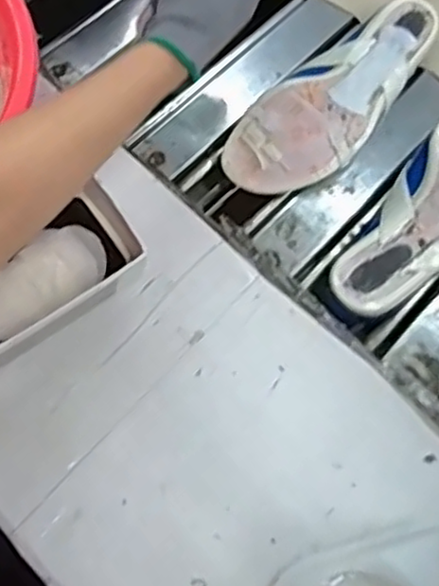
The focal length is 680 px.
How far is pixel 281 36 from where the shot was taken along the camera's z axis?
65.4cm

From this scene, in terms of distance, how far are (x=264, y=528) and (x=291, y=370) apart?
0.343 feet

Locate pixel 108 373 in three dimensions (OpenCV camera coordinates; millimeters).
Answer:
(-82, 57, 504)

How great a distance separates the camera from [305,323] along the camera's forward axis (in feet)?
1.737

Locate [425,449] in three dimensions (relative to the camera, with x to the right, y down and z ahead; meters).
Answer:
(0.134, 0.100, 0.517)

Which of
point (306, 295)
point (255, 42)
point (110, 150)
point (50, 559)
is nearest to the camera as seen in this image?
point (110, 150)

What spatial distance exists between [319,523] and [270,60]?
0.395 meters

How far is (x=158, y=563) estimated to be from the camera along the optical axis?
47.4 cm

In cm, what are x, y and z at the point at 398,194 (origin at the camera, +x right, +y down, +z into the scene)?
(14.6, -8.4, 59.2)

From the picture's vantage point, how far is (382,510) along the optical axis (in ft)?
1.652

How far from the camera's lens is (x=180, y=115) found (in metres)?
0.620

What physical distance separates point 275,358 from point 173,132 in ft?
0.731

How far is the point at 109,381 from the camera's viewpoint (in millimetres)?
502

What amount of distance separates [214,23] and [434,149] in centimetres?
23.9

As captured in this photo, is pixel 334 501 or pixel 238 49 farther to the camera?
pixel 238 49

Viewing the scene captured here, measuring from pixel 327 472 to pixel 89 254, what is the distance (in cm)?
21.9

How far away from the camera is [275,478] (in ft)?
1.645

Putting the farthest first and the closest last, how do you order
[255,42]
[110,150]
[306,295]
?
[255,42]
[306,295]
[110,150]

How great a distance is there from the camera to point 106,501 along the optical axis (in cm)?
47.8

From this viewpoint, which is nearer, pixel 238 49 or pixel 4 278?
pixel 4 278

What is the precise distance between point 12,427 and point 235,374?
0.530ft

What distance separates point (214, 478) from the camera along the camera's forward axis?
496 millimetres

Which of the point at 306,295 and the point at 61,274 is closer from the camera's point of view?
the point at 61,274
